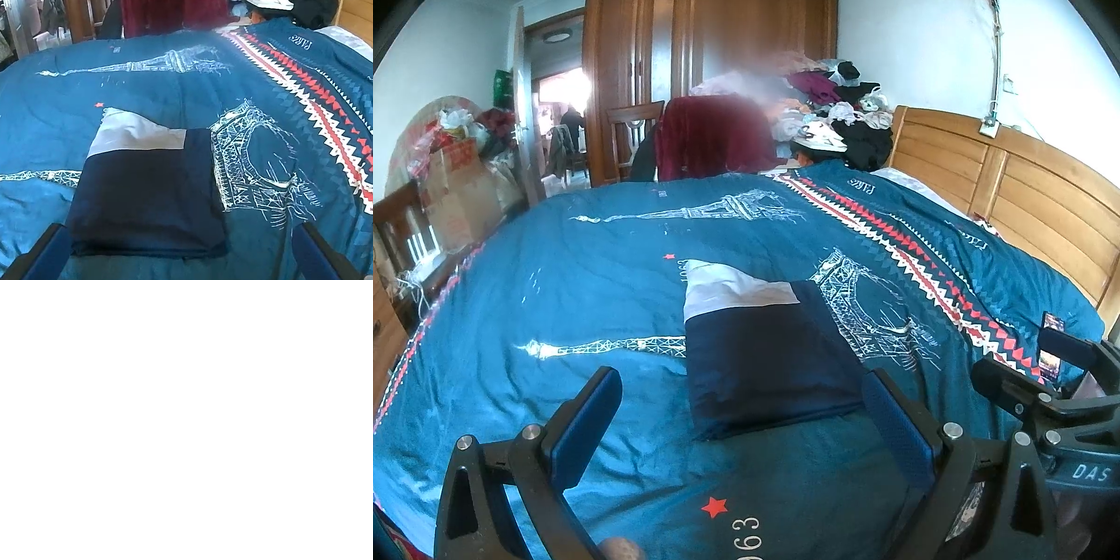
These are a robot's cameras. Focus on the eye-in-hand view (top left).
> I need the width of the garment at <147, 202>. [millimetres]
Looks like 249 mm.
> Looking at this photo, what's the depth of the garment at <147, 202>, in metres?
Roughly 0.431 m.
